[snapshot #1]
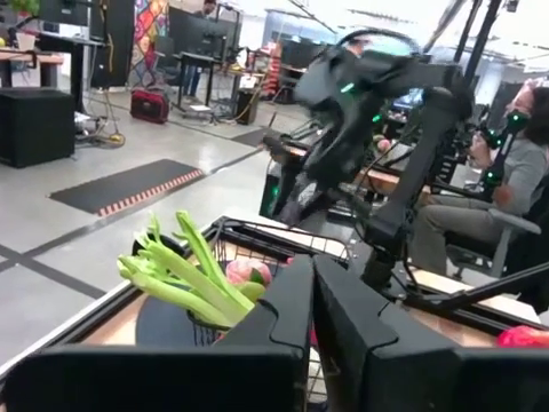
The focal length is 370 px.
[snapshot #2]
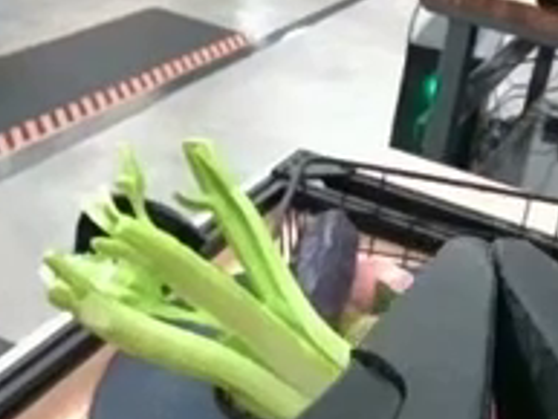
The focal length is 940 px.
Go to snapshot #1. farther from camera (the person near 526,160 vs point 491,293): the person near 526,160
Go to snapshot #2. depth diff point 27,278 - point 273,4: -2.1m
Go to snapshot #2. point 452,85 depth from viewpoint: 2.0m
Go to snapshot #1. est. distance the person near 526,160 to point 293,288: 1.9m
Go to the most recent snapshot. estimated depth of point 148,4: 4.1m
